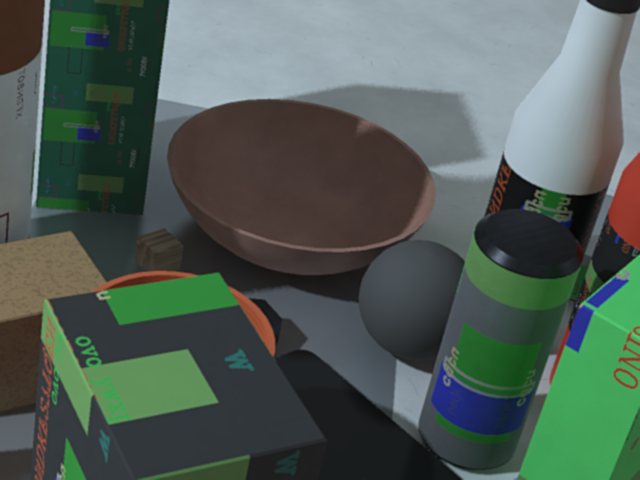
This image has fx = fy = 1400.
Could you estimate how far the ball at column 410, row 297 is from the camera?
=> 0.744 meters
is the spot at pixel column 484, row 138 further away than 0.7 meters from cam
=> yes
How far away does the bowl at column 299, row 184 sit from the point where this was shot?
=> 0.899 meters
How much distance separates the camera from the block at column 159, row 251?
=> 0.795 meters
